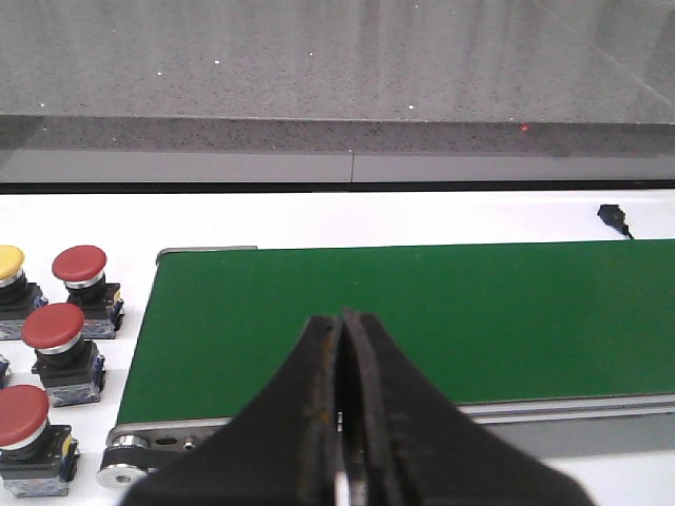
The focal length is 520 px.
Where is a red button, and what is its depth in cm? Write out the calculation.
Location: (78, 264)
Endpoints: (53, 264), (104, 264)
Size in pixels = 104 - 53 = 51 px
Actual size ≈ 3.7 cm
Depth = focal length × actual size / size in pixels = 520 × 3.7 / 51 = 37.7 cm
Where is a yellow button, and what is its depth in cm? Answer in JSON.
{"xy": [11, 253], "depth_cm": 39.6}
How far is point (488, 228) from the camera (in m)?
0.572
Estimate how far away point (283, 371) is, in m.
0.089
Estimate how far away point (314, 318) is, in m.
0.118
